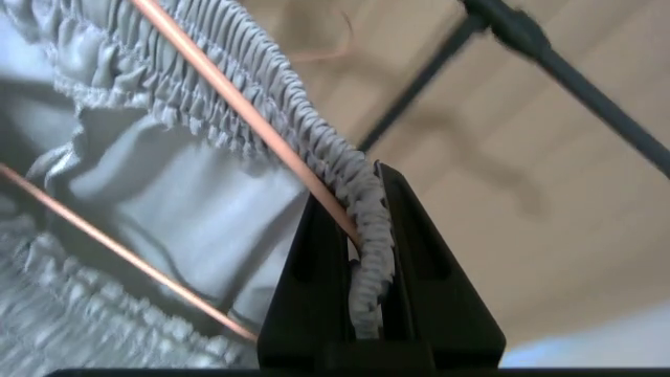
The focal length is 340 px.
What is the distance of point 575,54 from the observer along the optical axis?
0.460 metres

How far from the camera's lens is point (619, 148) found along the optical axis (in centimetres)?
54.8

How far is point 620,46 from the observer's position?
1.448 ft

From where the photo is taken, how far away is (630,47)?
44.0 centimetres

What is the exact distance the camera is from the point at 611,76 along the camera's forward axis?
1.547 ft

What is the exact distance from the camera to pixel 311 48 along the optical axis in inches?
22.30
